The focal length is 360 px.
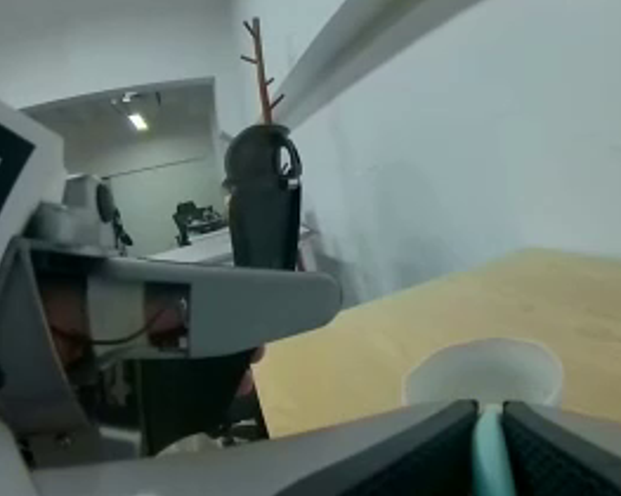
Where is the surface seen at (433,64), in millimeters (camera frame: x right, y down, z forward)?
(282, -481, 832)

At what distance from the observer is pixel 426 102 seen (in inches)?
35.57

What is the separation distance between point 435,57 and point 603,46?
481mm

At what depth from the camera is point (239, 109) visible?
11.524 feet

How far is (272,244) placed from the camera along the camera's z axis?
1.082m

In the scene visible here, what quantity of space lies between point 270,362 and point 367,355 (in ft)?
0.460

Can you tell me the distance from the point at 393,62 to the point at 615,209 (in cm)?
80.9

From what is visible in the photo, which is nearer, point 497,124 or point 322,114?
point 497,124

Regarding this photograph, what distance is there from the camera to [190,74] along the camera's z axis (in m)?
3.462

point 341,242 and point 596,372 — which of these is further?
point 341,242

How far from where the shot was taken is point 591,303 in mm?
362

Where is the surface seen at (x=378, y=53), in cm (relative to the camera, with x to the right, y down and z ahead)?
(17.7, -62.9, 107.8)

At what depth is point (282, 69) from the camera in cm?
166.4

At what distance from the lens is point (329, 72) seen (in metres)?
1.516

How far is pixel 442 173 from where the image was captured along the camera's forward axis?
0.919 m

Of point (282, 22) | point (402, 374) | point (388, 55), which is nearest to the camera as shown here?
point (402, 374)

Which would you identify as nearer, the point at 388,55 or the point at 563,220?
the point at 563,220

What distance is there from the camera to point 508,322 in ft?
1.317

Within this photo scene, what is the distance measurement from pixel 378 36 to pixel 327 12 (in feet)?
0.593

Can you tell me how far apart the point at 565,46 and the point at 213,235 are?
115.52 inches

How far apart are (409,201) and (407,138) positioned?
0.687ft

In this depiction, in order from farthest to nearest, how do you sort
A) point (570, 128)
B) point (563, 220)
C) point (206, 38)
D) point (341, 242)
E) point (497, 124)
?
1. point (206, 38)
2. point (341, 242)
3. point (497, 124)
4. point (563, 220)
5. point (570, 128)

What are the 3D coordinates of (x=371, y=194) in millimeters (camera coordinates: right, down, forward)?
(229, -207, 1401)
